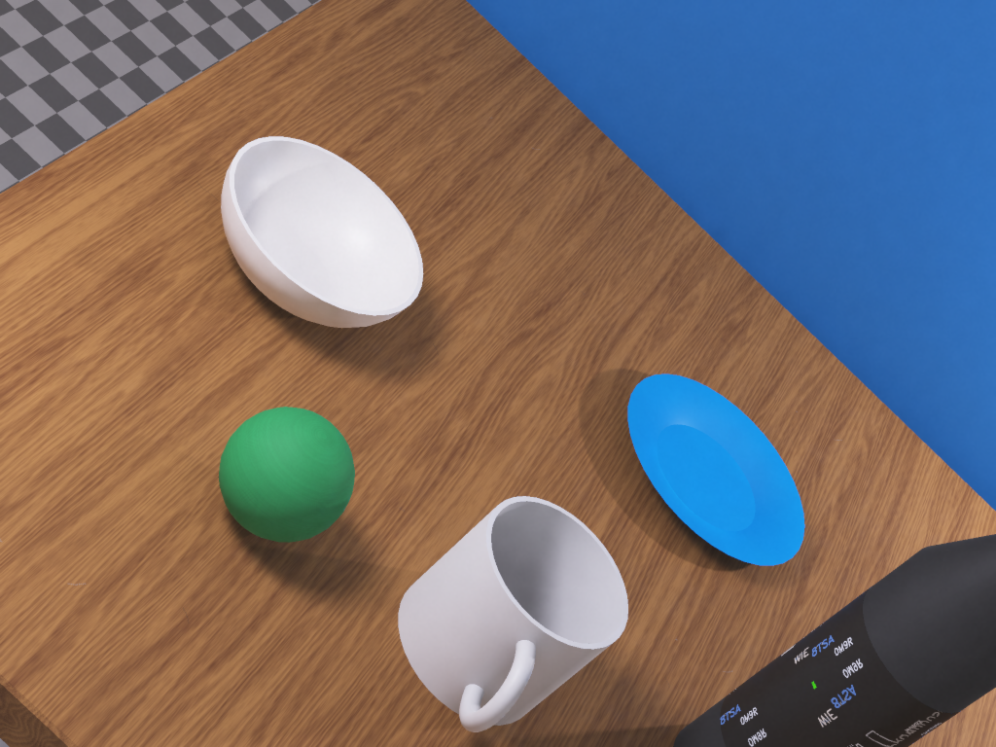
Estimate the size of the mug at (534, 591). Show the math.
Physical span ~ 11.8 cm
Edges: (426, 687), (596, 537)
Apparent span = sqrt((596 - 426)**2 + (687 - 537)**2) = 227 px
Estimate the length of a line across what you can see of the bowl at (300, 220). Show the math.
Physical span ~ 12.7 cm
Edges: (236, 156), (394, 314)
Apparent span = sqrt((394 - 236)**2 + (314 - 156)**2) = 223 px
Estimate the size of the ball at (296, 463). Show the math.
Physical span ~ 6.5 cm
Edges: (238, 522), (334, 426)
Apparent span = sqrt((334 - 238)**2 + (522 - 426)**2) = 136 px
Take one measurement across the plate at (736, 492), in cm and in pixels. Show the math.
Physical span ~ 14.7 cm
Edges: (638, 384), (793, 555)
Apparent span = sqrt((793 - 638)**2 + (555 - 384)**2) = 231 px
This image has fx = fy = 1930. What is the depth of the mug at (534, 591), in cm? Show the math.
Depth = focal length * physical span / apparent span = 1930 * 11.8 / 227 = 100.3 cm
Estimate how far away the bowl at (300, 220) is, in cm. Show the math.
Depth = focal length * physical span / apparent span = 1930 * 12.7 / 223 = 109.9 cm
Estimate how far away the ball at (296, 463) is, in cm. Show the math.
Depth = focal length * physical span / apparent span = 1930 * 6.5 / 136 = 92.2 cm
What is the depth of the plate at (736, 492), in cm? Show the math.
Depth = focal length * physical span / apparent span = 1930 * 14.7 / 231 = 122.8 cm
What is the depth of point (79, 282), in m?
0.994
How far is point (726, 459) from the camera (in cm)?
126.5
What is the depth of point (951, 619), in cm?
93.2
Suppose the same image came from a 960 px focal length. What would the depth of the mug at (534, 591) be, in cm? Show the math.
Depth = focal length * physical span / apparent span = 960 * 11.8 / 227 = 49.9 cm
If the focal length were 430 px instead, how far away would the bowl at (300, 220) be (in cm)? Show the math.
Depth = focal length * physical span / apparent span = 430 * 12.7 / 223 = 24.5 cm
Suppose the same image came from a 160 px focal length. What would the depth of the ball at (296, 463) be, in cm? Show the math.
Depth = focal length * physical span / apparent span = 160 * 6.5 / 136 = 7.6 cm
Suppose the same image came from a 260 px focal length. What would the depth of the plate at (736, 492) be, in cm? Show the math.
Depth = focal length * physical span / apparent span = 260 * 14.7 / 231 = 16.5 cm
